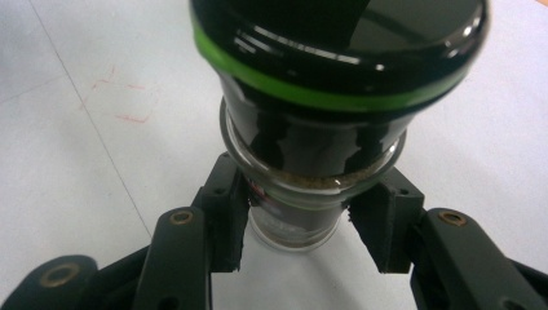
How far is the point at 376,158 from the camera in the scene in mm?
59

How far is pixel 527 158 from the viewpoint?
14.2 centimetres

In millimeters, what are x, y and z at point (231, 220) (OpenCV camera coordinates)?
(-11, 17, 73)

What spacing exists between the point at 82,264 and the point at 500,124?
0.632 feet

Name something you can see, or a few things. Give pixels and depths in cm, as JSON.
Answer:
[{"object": "cap", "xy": [336, 44], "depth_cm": 3.7}]

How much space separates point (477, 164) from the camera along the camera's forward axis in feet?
0.46

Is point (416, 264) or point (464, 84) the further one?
point (464, 84)

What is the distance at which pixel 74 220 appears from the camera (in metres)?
0.13

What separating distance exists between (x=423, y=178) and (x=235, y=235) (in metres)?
0.10

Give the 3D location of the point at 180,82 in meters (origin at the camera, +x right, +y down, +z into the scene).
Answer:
(-0.056, -0.044, 0.168)

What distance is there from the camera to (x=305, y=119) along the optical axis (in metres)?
0.04

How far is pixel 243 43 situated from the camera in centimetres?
3.8

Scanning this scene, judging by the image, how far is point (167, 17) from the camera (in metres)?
0.20

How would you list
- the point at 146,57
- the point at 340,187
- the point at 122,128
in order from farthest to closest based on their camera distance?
the point at 146,57 > the point at 122,128 > the point at 340,187

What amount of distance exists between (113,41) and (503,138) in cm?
24.0

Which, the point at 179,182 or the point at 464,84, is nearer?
the point at 179,182

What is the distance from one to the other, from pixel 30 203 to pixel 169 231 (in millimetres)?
118

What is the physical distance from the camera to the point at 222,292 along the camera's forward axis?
0.376 feet
